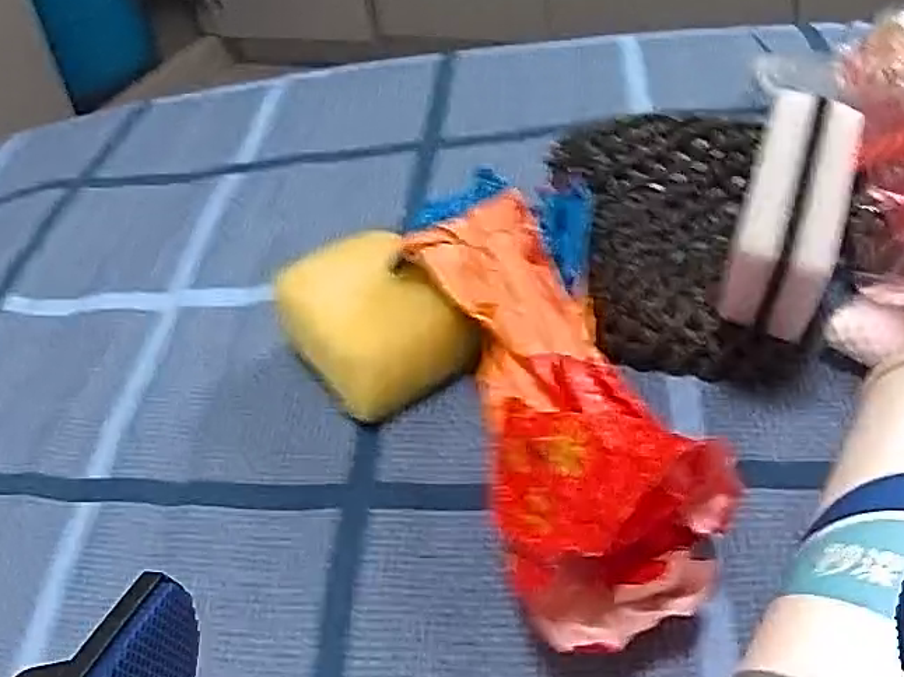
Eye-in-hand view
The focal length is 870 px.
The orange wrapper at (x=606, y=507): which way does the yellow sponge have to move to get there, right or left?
right
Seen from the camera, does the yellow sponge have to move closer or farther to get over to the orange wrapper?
closer
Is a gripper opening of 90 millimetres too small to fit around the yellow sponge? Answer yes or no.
no
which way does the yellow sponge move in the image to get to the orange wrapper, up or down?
down
